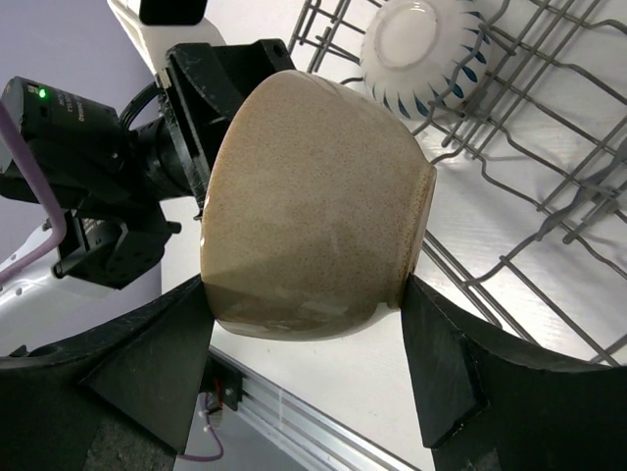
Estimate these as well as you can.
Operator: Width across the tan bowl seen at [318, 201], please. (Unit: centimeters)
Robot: 7.6 cm
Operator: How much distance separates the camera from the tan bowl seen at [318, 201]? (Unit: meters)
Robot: 0.124 m
